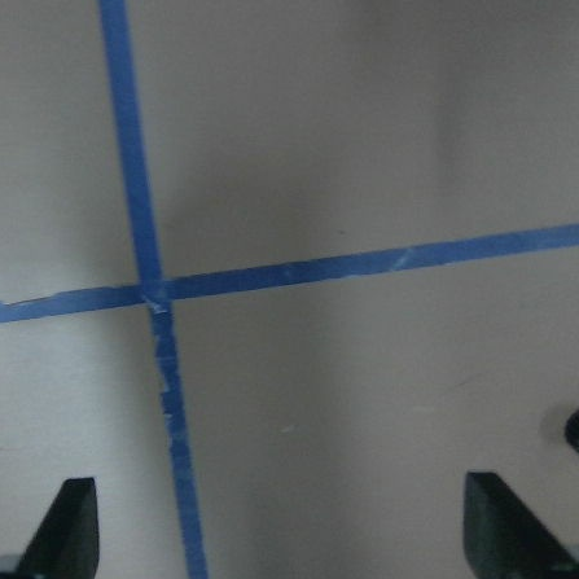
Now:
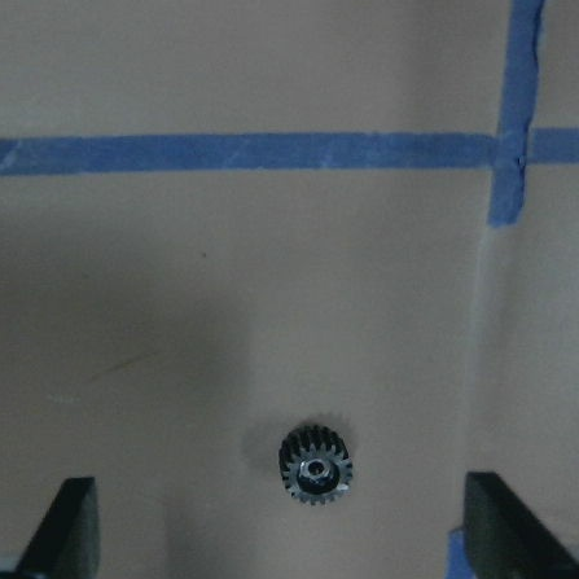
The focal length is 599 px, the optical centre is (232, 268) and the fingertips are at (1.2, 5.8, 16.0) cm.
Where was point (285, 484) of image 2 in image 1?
[578, 450]
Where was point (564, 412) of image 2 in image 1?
out of view
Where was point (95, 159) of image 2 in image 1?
[457, 254]
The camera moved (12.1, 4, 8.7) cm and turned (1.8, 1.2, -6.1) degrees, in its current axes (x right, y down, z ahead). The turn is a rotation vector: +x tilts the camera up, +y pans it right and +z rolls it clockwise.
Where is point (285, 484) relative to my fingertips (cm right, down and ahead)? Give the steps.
In image 1: (578, 450)
Lens distortion: small
Without the rotation = (578, 450) rotated by (-1.8, -1.2, 6.1) degrees = (543, 504)
Disparity in x = 543 − 285 = 258 px
Pixels from centre = 543 − 232 = 311 px
Depth = (focal length × move right − pixels from centre × move ahead) ÷ disparity = (599 × 12.1 − 311 × 8.7) ÷ 258 = (7247.9 − 2705.7) ÷ 258 = 4542.2 ÷ 258 = 17.6 cm
Right of the camera = (x − centre x) × depth ÷ focal length = (285 − 232) × 17.6 ÷ 599 = 1.6 cm
Down from the camera = (y − centre y) × depth ÷ focal length = (484 − 268) × 17.6 ÷ 599 = 6.3 cm
Offset = (right, down, depth) − fingertips = (1.6, 6.3, 17.6) − (1.2, 5.8, 16.0) = (0.4, 0.5, 1.6) cm
Would the fingertips close on that exact spot? maybe
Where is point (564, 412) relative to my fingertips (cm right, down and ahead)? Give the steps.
In image 1: out of view, so can't triangulate
Depth by eye ≈ 18.3 cm
Right of the camera = (x − centre x) × depth ÷ focal length = (564 − 232) × 18.3 ÷ 599 = 10.1 cm
Down from the camera = (y − centre y) × depth ÷ focal length = (412 − 268) × 18.3 ÷ 599 = 4.4 cm
Offset = (right, down, depth) − fingertips = (10.1, 4.4, 18.3) − (1.2, 5.8, 16.0) = (8.9, -1.4, 2.3) cm
Would the fingertips close on that exact spot? no
